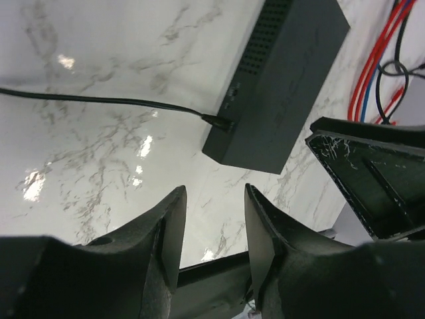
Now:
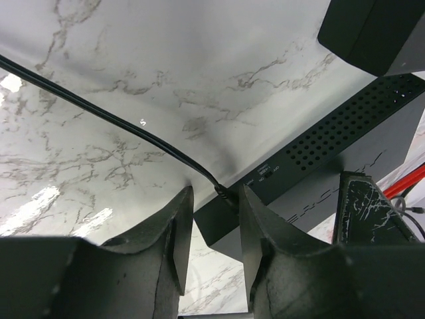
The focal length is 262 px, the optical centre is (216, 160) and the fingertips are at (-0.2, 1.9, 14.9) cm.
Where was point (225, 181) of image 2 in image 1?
[211, 111]
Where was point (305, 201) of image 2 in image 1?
[276, 99]
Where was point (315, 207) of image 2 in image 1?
[292, 100]
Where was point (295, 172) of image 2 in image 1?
[251, 79]
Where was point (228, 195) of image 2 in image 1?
[213, 119]
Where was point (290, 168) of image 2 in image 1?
[247, 79]
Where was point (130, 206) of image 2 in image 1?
[152, 160]
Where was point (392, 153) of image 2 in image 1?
[328, 27]
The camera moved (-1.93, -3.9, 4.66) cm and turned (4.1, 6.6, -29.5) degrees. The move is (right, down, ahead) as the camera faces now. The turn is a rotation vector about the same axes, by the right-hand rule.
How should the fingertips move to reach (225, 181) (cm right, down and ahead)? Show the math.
Same point in image 1: (211, 111)
Lens distortion: small
With the camera's turn undone = (211, 111) rotated by (-4.1, -6.6, 29.5) degrees = (202, 126)
Disparity in y = 126 − 181 = -55 px
Pixels from centre = 126 − 160 = -34 px
Depth = (focal length × move down − pixels from centre × move ahead) / disparity = (262 × (-3.9) − (-34) × 4.66) / (-55) = (-1021.8 − (-158.44)) / (-55) = -863.36 / (-55) = 15.7 cm
Right of the camera = (x − centre x) × depth / focal length = (225 − 216) × 15.7 / 262 = 0.5 cm
Down from the camera = (y − centre y) × depth / focal length = (181 − 160) × 15.7 / 262 = 1.3 cm
Offset = (right, down, depth) − fingertips = (0.5, 1.3, 15.7) − (-0.2, 1.9, 14.9) = (0.7, -0.6, 0.8) cm
If I closed now, would that point be between the fingertips? maybe
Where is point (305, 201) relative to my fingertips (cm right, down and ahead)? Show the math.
Same point in image 1: (276, 99)
Lens distortion: small
With the camera's turn undone = (276, 99) rotated by (-4.1, -6.6, 29.5) degrees = (262, 147)
Disparity in y = 147 − 201 = -54 px
Pixels from centre = 147 − 160 = -13 px
Depth = (focal length × move down − pixels from centre × move ahead) / disparity = (262 × (-3.9) − (-13) × 4.66) / (-54) = (-1021.8 − (-60.58)) / (-54) = -961.22 / (-54) = 17.8 cm
Right of the camera = (x − centre x) × depth / focal length = (305 − 216) × 17.8 / 262 = 6.0 cm
Down from the camera = (y − centre y) × depth / focal length = (201 − 160) × 17.8 / 262 = 2.8 cm
Offset = (right, down, depth) − fingertips = (6.0, 2.8, 17.8) − (-0.2, 1.9, 14.9) = (6.2, 0.9, 2.9) cm
If I closed now, would that point be between the fingertips? no
